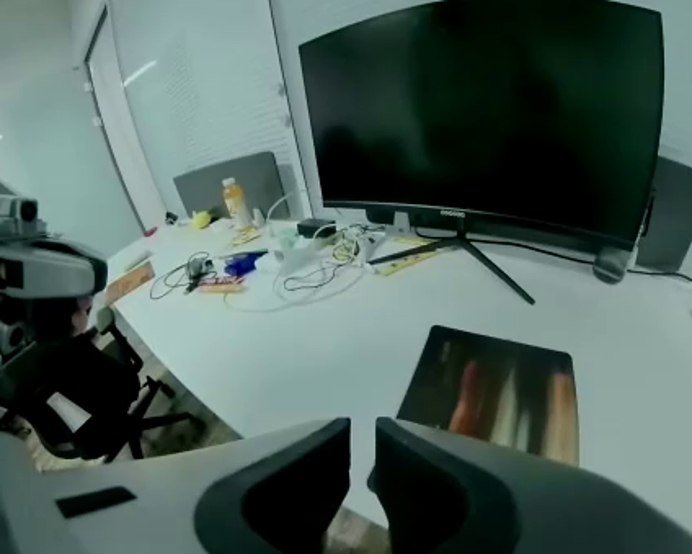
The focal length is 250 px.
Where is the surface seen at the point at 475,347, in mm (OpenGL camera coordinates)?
(175, -92, -298)

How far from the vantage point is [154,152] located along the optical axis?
117.0 centimetres

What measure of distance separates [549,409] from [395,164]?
1.458 feet

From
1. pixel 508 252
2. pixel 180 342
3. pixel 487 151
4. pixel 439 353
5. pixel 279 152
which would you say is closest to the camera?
pixel 439 353

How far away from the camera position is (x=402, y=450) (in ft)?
0.247

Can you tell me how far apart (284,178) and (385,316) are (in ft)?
2.054

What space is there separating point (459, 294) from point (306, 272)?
316 mm

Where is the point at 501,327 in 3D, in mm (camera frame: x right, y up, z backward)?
(229, -71, -318)

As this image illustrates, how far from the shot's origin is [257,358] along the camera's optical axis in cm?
35.4

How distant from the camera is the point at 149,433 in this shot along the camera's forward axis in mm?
1066

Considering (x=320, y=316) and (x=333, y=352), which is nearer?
(x=333, y=352)

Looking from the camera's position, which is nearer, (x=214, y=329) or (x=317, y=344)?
(x=317, y=344)

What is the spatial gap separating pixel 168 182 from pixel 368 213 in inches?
49.57

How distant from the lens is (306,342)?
366 millimetres

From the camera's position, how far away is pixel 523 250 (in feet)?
1.577

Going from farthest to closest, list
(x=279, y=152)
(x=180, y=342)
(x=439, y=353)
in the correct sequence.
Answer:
(x=279, y=152) > (x=180, y=342) > (x=439, y=353)

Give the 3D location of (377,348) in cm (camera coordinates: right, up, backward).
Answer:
(4.4, -10.0, -33.1)

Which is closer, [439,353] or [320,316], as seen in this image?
[439,353]

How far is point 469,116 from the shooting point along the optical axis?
1.061 feet

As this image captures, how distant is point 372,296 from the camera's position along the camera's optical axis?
431mm

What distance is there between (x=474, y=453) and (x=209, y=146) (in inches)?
46.99

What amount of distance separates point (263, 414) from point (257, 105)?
847 millimetres

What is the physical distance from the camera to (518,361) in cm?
26.2
